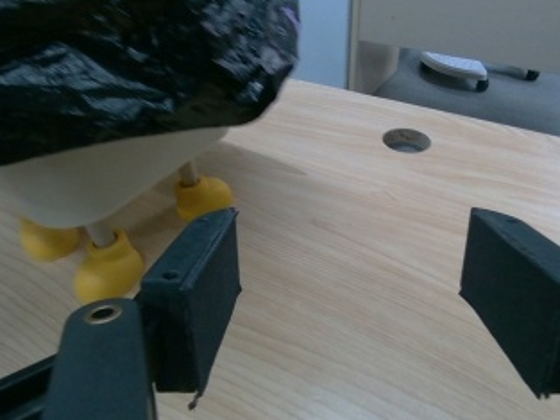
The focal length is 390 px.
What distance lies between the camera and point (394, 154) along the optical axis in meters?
0.372

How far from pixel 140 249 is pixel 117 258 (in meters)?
0.032

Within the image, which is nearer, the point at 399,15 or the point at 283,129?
the point at 283,129

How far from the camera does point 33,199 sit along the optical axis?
0.208 meters

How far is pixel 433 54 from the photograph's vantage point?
1.816 m

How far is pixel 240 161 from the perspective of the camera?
0.375m

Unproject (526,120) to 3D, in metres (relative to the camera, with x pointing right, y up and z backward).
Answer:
(1.037, 0.377, -1.533)

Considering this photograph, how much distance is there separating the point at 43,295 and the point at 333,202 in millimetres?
215

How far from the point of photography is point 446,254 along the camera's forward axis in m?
0.272

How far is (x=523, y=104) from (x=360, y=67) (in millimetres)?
769

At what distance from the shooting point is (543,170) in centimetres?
34.3

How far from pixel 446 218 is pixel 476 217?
0.745 feet

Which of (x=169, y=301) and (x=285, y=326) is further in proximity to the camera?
(x=285, y=326)

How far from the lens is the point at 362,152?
0.378 m

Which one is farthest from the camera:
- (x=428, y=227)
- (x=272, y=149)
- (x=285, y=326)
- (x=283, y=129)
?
(x=283, y=129)

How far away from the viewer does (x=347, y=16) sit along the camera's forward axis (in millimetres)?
1420

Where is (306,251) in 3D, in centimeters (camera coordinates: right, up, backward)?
(2.0, -3.0, -28.3)
